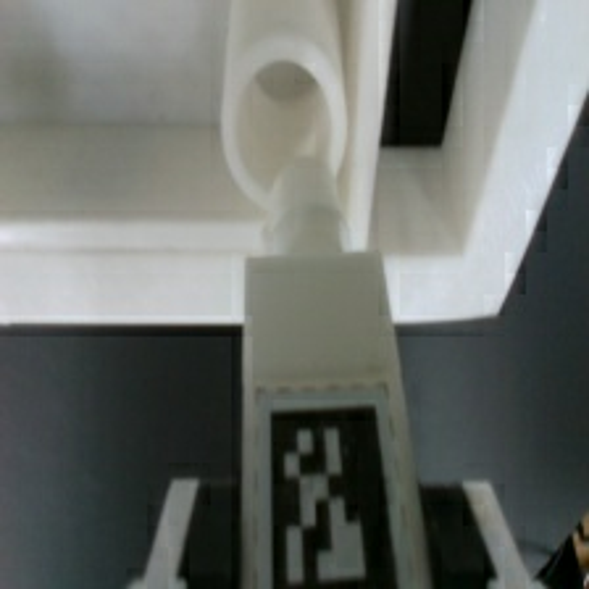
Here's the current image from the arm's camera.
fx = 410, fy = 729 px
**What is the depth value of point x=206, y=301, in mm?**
about 142 mm

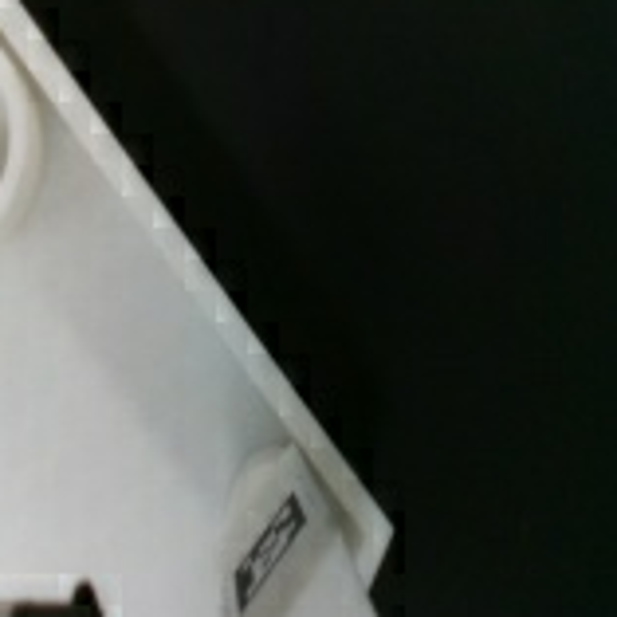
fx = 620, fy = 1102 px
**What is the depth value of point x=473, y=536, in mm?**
about 235 mm

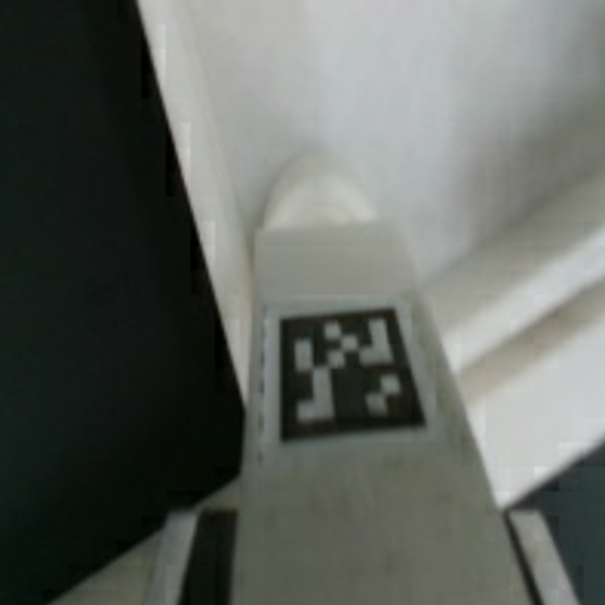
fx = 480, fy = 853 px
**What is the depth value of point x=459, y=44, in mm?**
about 141 mm

